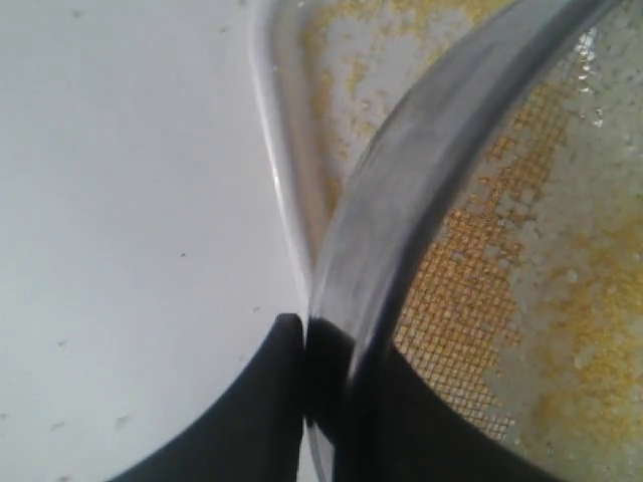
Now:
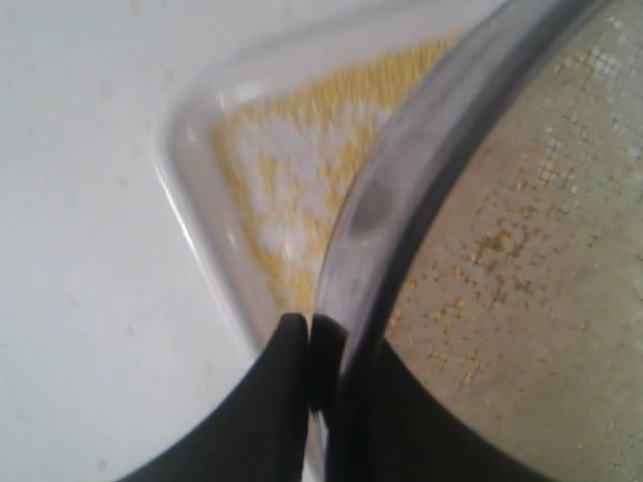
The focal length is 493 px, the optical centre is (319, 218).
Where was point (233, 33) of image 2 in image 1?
out of view
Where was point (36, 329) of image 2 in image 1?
[99, 240]
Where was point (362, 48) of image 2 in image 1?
out of view
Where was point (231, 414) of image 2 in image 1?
on the gripper
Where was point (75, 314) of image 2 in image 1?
[144, 229]
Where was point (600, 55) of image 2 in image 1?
out of view
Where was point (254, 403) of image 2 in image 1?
on the gripper
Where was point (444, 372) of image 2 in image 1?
[582, 290]
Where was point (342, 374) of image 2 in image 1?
on the gripper
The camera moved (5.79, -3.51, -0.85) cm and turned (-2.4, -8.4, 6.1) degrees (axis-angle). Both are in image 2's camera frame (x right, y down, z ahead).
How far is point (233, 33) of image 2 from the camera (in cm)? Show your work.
Same point in image 1: out of view, so can't triangulate
Depth ≈ 17.9 cm
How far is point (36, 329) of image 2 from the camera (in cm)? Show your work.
Same point in image 1: (99, 240)
Lens distortion: small
Corrected for the turn = (99, 240) rotated by (2.4, 8.4, -6.1) degrees = (183, 237)
Shift in x = 183 - 36 = 147 px
Pixels from centre = 183 - 319 = -136 px
Depth = (focal length × move right - pixels from centre × move ahead) / shift = (493 × 5.79 - (-136) × (-0.85)) / 147 = (2854.47 - 115.6) / 147 = 2738.87 / 147 = 18.6 cm
